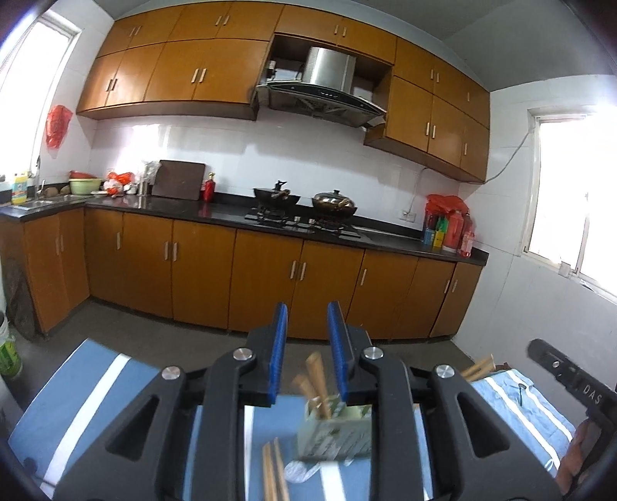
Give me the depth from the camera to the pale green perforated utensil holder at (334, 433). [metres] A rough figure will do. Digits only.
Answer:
0.2
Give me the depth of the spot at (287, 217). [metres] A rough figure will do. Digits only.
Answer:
1.5
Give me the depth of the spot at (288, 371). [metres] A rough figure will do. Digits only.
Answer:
1.2
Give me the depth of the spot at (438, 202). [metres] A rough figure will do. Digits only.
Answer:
1.9
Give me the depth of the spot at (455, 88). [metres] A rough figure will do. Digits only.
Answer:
1.4
